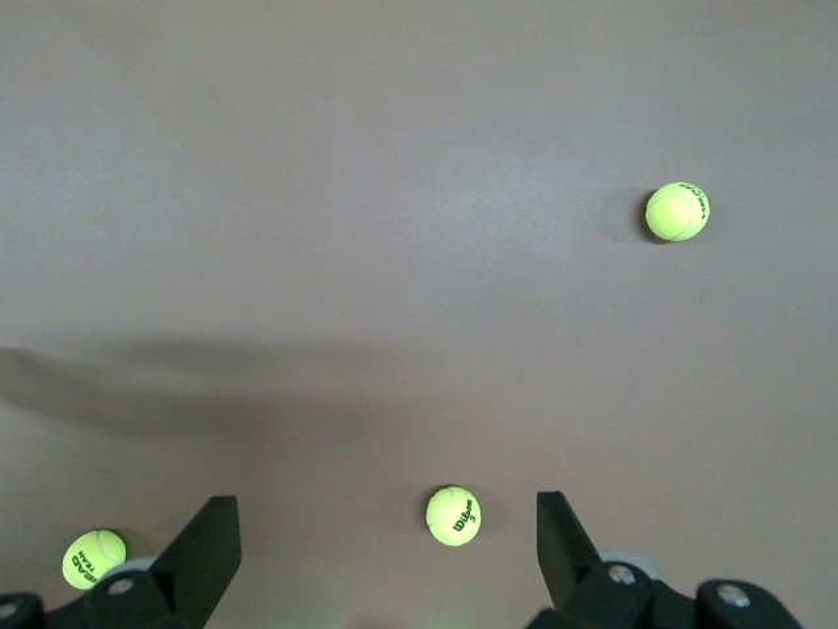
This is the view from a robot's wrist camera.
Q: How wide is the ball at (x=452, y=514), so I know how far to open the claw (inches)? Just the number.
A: 2.7
